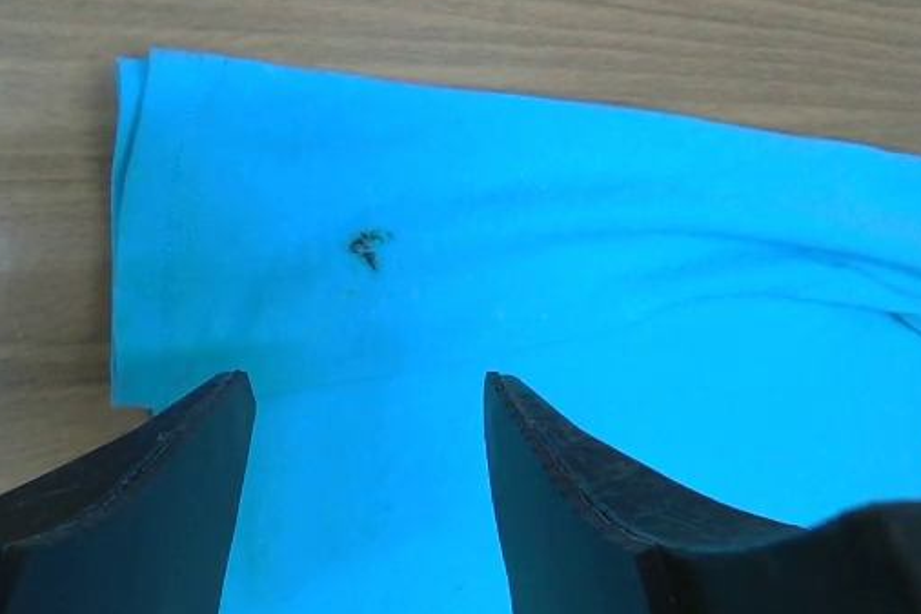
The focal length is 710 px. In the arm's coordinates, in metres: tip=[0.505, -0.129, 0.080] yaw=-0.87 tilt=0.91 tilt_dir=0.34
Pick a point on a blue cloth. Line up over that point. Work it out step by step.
Blue cloth: at (736, 299)
Spot straight below the gripper: (291, 357)
Offset right in the image ≈ 0.174 m
Offset up in the image ≈ 0.013 m
Image right, in the arm's axes = (cos(yaw), sin(yaw)) = (cos(-0.87), sin(-0.87)) = (0.645, -0.764)
Image up, in the arm's axes = (-sin(yaw), cos(yaw)) = (0.764, 0.645)
Move = offset right × image right + offset up × image up = 0.174 × (0.645, -0.764) + 0.013 × (0.764, 0.645) = (0.122, -0.125) m
Goal = tip + move = (0.505, -0.129) + (0.122, -0.125) = (0.627, -0.254) m
Distance to move = √(0.122² + (-0.125)²) = 0.175 m
Lined up before the move (within 0.02 m)? 0.175 ≥ 0.02, so no
